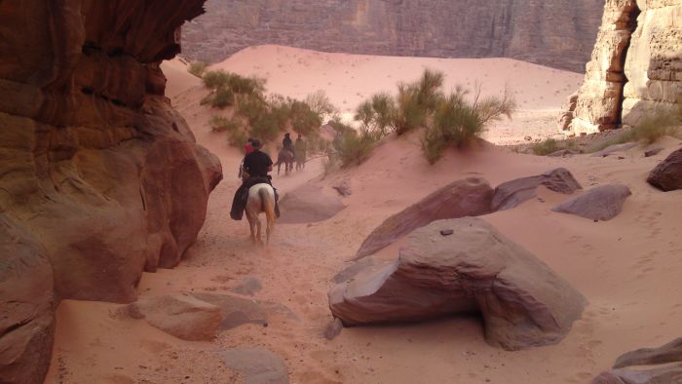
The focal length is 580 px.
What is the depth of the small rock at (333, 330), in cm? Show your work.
Edge pixels: (323, 337), (342, 322)
Physical size ≈ 22.7 cm
Size in the image = √((342 - 323)² + (337 - 322)²) = 24 px
Depth = focal length · physical size / size in the image = 580 · 22.7 / 24 = 548.6 cm
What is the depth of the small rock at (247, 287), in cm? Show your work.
Edge pixels: (235, 293), (258, 278)
Physical size ≈ 32.0 cm
Size in the image = √((258 - 235)² + (293 - 278)²) = 27 px
Depth = focal length · physical size / size in the image = 580 · 32.0 / 27 = 687.4 cm
